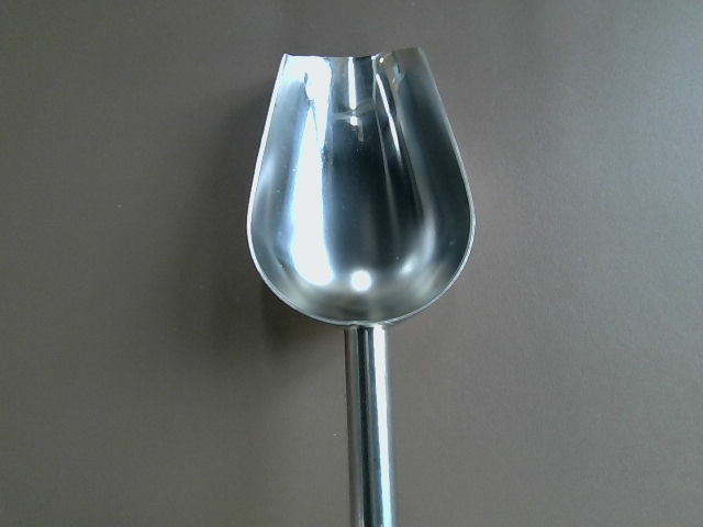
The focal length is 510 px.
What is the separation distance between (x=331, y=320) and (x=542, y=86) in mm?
166

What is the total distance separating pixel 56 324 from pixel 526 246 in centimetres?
23.9

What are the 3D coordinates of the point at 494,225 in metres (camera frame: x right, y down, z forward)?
(0.071, -0.018, 0.254)

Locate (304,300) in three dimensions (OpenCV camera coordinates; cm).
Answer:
(-2.0, 1.6, 21.1)

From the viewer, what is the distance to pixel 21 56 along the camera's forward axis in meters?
0.275

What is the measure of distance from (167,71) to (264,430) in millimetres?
193

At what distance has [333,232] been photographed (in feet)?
0.767

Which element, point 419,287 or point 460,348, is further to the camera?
point 460,348

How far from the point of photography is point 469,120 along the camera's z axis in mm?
260

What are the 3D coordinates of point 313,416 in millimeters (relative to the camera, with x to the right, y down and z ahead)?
(-19, 75, 247)

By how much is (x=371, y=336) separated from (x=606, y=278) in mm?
128

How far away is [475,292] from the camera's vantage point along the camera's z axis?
0.250m

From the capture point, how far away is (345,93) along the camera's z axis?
251 mm

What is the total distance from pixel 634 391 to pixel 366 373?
137mm

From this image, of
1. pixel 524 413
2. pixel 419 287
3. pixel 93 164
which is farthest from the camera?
pixel 93 164

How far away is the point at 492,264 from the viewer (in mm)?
252

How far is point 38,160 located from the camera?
0.267 meters

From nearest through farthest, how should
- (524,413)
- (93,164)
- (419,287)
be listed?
(419,287), (524,413), (93,164)

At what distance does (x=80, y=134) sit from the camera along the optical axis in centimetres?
26.8

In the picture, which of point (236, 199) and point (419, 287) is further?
point (236, 199)

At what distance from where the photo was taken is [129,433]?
0.249m

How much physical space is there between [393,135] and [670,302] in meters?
0.157

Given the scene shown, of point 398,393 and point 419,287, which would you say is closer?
point 419,287
